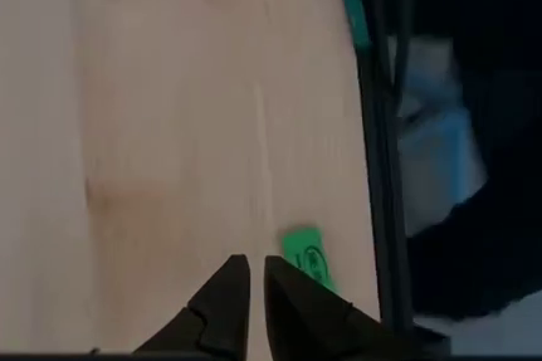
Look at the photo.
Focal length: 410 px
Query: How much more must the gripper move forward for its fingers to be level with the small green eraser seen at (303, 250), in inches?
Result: 4.3 in
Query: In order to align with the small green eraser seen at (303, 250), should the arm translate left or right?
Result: right
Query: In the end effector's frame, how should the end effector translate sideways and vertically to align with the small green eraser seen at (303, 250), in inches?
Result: right 1.3 in, then down 1.8 in
